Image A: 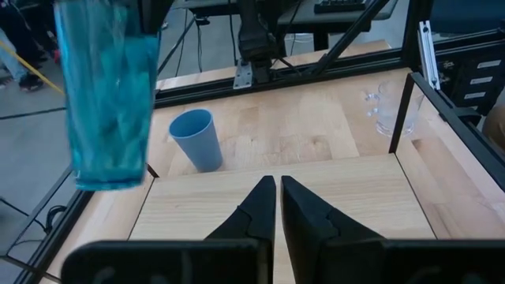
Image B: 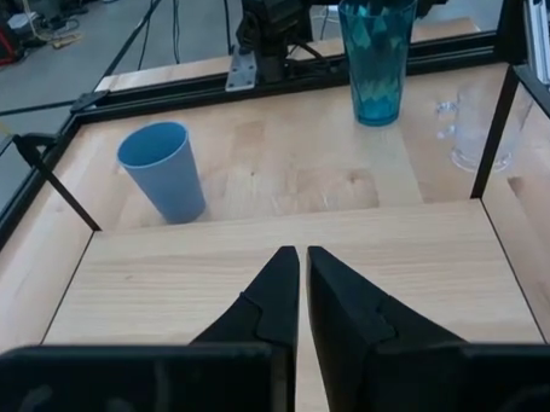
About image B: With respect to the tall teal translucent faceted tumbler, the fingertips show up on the left side of the frame.
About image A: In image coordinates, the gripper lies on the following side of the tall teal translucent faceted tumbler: right.
